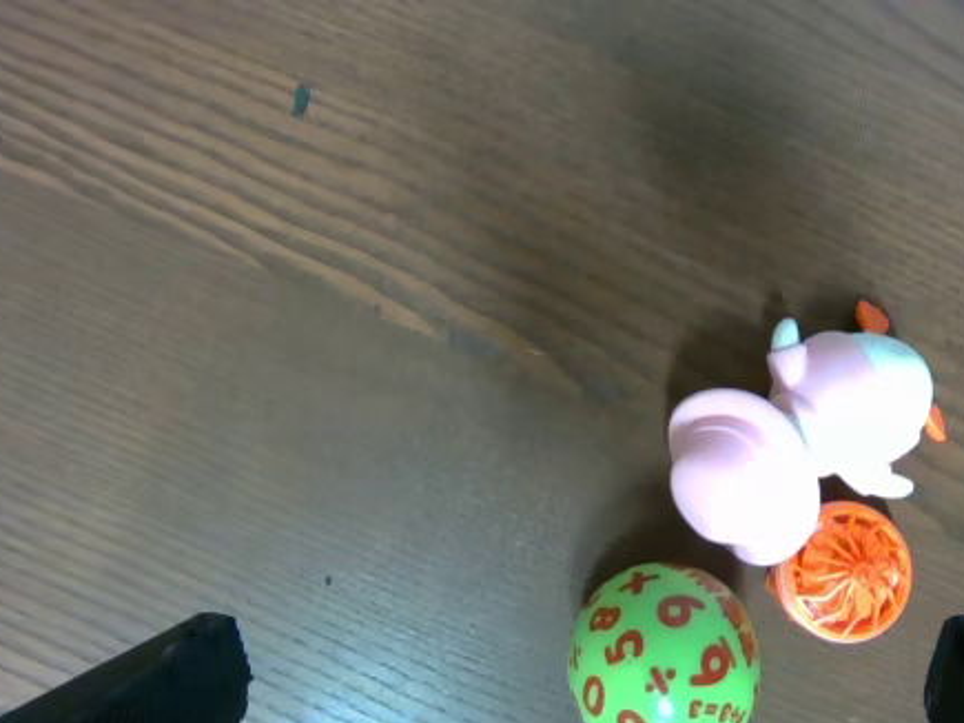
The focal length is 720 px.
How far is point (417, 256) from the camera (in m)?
0.30
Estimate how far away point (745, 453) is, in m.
0.24
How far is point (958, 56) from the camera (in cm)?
32.9
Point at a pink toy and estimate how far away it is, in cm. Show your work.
Pixel: (838, 424)
Opposite edges: (675, 497), (926, 364)
Span in the image = sqrt((926 - 675)^2 + (497 - 364)^2) = 284 px
True span ≈ 10.1 cm
Depth = focal length * true span / span in the image = 720 * 10.1 / 284 = 25.6 cm
